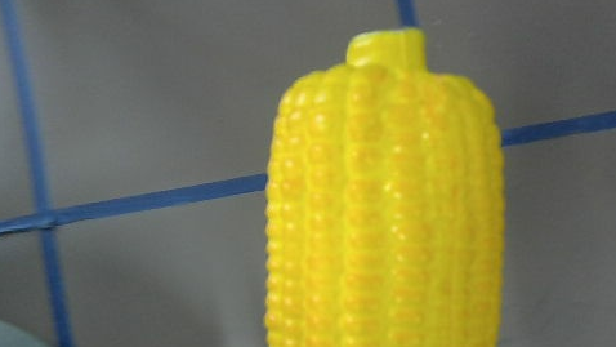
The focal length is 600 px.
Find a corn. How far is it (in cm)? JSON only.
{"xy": [384, 212], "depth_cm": 11.5}
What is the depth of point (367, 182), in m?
0.12
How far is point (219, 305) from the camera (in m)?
0.37
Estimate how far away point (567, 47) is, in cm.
36.0
